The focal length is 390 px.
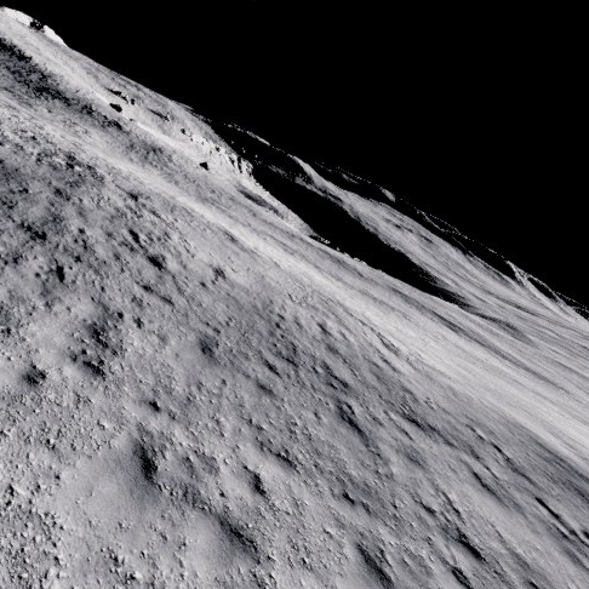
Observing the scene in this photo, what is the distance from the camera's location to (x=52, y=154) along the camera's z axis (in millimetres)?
18938

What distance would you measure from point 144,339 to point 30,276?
122 inches

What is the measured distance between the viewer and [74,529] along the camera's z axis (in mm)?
4693

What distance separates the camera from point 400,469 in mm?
9551

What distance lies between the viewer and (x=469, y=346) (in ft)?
143

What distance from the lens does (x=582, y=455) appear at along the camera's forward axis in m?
18.1

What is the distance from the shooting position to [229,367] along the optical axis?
9752mm

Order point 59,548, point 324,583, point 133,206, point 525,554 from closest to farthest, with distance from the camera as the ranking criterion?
1. point 59,548
2. point 324,583
3. point 525,554
4. point 133,206

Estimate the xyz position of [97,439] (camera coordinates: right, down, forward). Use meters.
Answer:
(-3.05, 2.22, 5.98)

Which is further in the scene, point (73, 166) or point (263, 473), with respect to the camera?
point (73, 166)

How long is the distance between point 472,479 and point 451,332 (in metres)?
38.1

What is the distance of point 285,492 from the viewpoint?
7.05 meters

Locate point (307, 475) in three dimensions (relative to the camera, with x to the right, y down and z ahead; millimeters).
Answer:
(223, 3482, 7750)

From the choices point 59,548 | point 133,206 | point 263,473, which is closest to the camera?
point 59,548

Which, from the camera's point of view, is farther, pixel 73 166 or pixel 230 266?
pixel 73 166

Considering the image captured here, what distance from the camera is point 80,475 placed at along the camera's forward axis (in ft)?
17.5

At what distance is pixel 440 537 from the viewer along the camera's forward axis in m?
8.12

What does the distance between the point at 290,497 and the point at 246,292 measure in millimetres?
9175

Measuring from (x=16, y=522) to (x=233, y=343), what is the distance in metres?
6.79

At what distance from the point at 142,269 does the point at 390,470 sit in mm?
9090

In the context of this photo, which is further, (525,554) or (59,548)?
(525,554)

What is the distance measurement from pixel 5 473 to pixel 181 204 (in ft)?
80.2

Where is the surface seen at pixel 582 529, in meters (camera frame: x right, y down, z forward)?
(7.82, 6.36, 11.43)
